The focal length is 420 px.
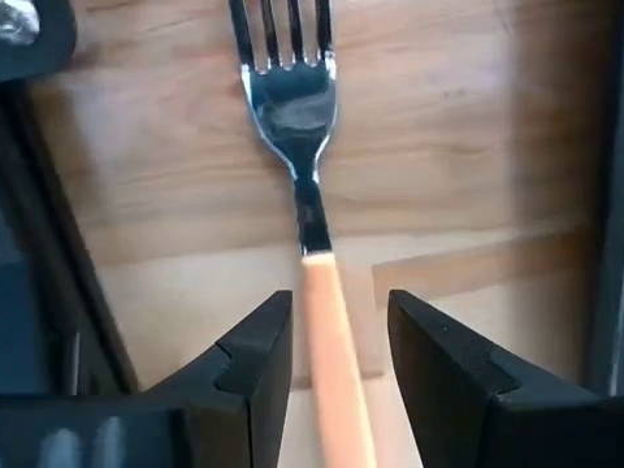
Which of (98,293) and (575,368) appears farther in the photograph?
(575,368)

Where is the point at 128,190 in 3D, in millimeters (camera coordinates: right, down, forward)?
(-55, -13, 125)

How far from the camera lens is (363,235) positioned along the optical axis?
0.135m

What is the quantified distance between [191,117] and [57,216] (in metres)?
0.048

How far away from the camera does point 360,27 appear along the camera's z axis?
0.111m

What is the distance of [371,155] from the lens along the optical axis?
12.5 centimetres

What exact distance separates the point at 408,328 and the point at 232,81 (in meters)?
0.079

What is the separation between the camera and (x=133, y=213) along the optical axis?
128 mm

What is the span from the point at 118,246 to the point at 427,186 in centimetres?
9.8

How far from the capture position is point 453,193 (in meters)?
0.131

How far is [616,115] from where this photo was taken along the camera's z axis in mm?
112

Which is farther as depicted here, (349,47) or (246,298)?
(246,298)

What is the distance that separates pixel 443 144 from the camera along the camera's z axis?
12.5 cm

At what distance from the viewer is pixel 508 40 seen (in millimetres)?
114

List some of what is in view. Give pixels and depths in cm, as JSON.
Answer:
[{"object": "fork", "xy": [311, 221], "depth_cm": 12.7}]

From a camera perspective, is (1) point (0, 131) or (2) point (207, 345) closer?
(1) point (0, 131)

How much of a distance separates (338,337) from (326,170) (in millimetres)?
54

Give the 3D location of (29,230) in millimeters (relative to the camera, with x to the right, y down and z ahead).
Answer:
(-75, -1, 110)
